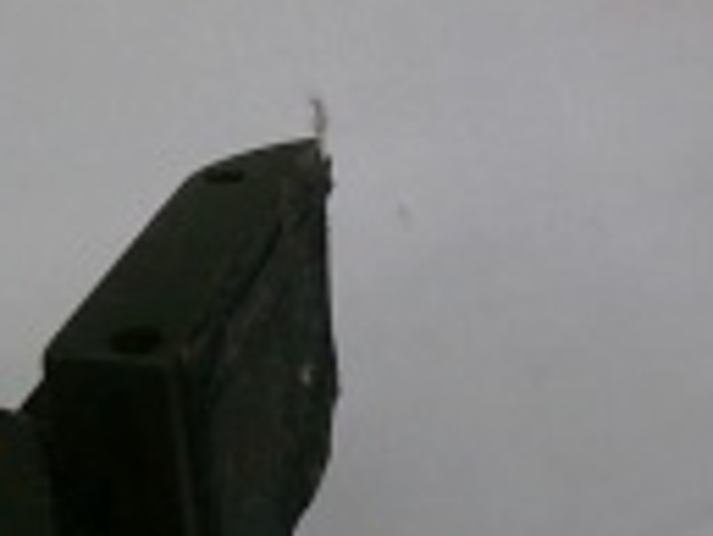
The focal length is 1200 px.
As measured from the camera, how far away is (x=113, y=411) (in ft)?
0.248

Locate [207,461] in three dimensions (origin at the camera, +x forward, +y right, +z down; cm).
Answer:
(7.7, -0.9, 1.2)

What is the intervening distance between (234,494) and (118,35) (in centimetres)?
15.1

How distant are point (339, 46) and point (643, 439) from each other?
0.294 ft

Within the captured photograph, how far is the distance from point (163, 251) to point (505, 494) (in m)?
0.104

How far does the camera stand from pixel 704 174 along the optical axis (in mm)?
214

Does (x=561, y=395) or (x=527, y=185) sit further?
(x=527, y=185)

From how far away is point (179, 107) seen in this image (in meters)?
0.210

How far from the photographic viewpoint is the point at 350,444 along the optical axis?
18.1 cm

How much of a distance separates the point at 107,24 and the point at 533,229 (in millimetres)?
82

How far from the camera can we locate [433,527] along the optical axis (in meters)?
0.175

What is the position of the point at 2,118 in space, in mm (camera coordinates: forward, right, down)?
(206, -56, -24)

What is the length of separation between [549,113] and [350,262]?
49 millimetres

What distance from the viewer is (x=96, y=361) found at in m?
0.075

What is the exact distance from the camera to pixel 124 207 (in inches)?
7.85

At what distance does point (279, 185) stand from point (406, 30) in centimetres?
13.5

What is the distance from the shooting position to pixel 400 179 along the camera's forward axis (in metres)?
0.207

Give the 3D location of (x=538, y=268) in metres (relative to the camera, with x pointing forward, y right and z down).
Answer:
(0.200, 0.031, 0.000)

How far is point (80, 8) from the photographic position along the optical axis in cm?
22.0
